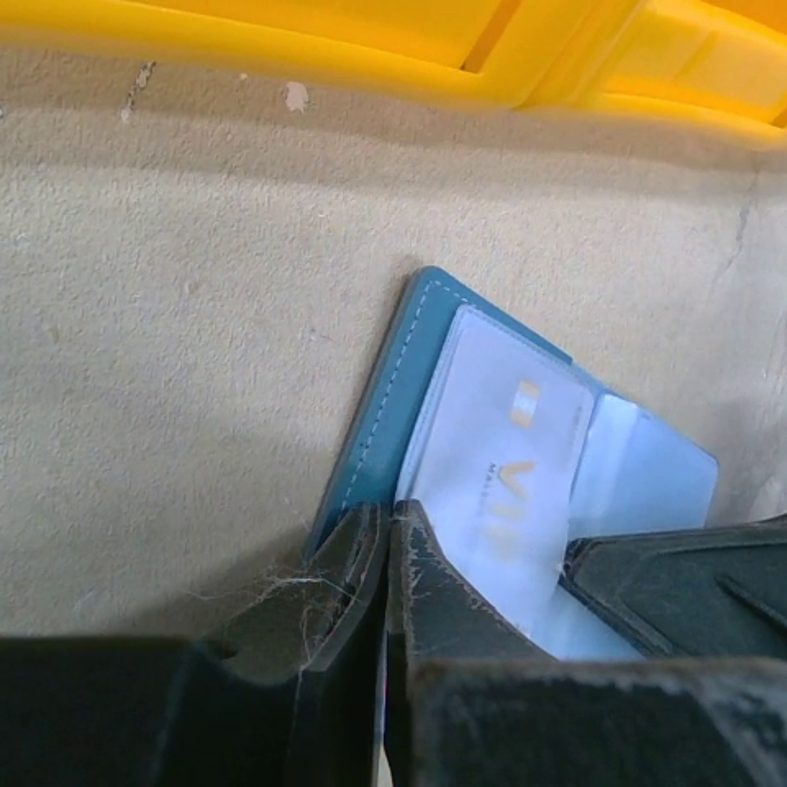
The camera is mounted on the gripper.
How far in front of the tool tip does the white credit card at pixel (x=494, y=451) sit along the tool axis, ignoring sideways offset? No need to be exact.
1 in ahead.
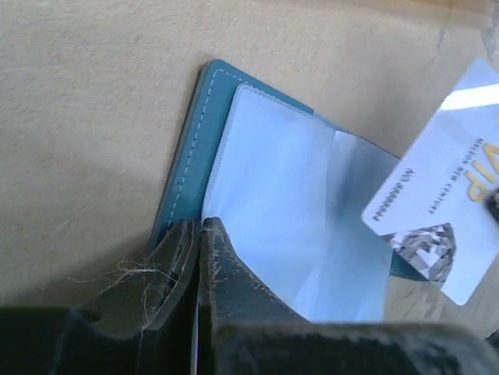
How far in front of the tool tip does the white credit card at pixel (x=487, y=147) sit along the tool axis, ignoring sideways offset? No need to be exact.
2 in ahead.
